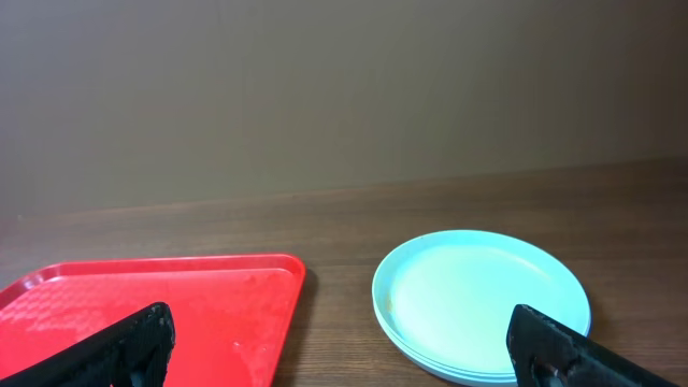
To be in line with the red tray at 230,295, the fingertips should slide 5.1 inches left.
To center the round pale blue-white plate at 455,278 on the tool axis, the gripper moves 4.6 inches right and 6.4 inches down.
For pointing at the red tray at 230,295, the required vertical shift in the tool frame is down.
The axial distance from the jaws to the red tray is 9.6 inches.
